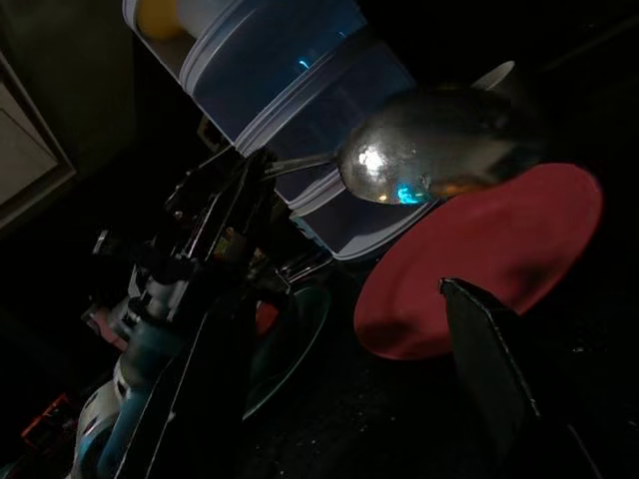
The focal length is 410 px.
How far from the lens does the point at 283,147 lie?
0.520m

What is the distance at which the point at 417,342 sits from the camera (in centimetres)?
29.2

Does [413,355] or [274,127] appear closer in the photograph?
[413,355]

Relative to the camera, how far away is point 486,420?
0.261 feet

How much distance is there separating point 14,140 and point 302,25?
2.982 feet

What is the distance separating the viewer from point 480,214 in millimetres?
379

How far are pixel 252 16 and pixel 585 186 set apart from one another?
363 mm

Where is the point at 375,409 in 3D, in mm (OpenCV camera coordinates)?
(38, 121, 264)

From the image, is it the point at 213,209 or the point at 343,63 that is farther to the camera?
the point at 343,63

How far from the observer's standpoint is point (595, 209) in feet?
0.820

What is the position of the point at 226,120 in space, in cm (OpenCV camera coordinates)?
(-11.9, -13.9, 52.4)

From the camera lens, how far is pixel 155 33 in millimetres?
494

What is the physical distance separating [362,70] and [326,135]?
0.287 ft

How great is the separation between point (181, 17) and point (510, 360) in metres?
0.525

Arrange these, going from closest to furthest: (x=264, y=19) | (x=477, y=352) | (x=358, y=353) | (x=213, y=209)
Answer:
1. (x=477, y=352)
2. (x=213, y=209)
3. (x=358, y=353)
4. (x=264, y=19)

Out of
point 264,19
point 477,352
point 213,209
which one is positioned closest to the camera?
point 477,352

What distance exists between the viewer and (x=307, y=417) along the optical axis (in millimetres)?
314

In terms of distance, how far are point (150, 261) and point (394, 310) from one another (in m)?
0.207

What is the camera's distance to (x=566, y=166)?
30.2 cm

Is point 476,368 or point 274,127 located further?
point 274,127

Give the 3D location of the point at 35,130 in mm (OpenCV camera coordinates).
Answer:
(-707, -242, 1007)

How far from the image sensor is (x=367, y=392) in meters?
0.284

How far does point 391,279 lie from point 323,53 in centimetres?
29.6
